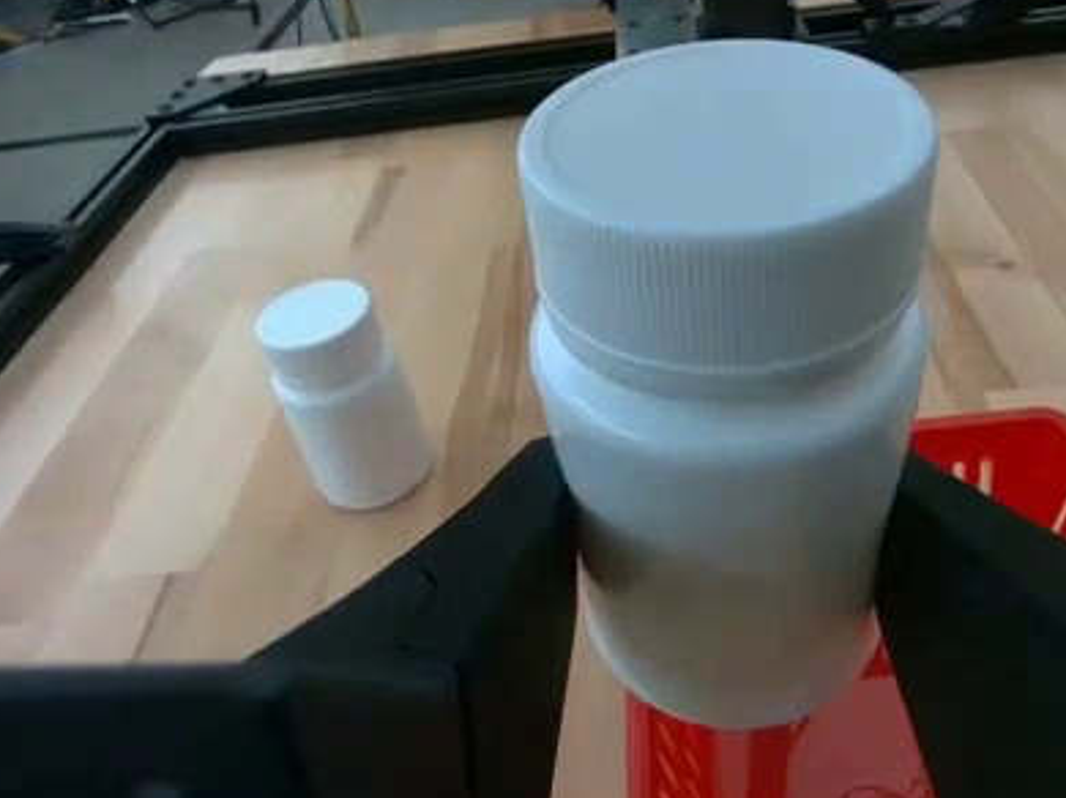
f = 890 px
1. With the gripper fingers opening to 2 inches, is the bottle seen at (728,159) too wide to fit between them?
no
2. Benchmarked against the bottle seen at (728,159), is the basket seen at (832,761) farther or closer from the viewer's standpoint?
farther
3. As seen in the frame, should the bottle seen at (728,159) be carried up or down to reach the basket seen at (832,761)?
down
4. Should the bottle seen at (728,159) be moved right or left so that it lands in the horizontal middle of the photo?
left
